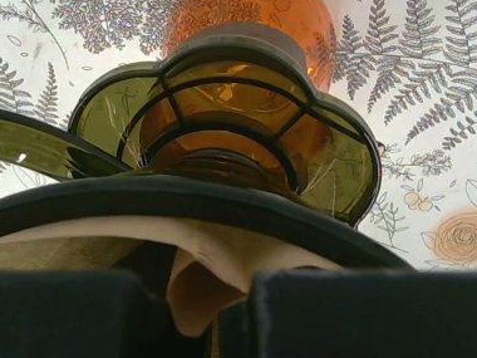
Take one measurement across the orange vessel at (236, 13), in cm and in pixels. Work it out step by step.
Real span ~ 8.5 cm
Endpoints: (178, 0), (335, 36)
Span in pixels = sqrt((335 - 178)**2 + (36 - 0)**2) = 161 px
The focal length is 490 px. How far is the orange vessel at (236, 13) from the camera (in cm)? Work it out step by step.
Distance from the camera = focal length * real span / span in pixels = 490 * 8.5 / 161 = 25.9 cm
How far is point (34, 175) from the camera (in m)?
0.323
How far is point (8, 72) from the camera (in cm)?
29.0
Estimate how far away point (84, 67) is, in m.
0.283
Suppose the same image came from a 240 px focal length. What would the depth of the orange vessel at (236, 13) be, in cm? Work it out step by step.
Distance from the camera = focal length * real span / span in pixels = 240 * 8.5 / 161 = 12.7 cm
